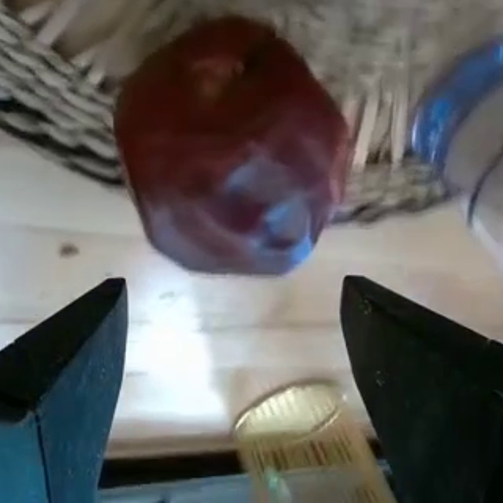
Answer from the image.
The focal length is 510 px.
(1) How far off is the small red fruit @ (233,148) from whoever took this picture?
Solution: 4.6 inches from the camera.
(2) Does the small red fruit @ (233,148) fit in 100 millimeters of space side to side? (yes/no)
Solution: yes
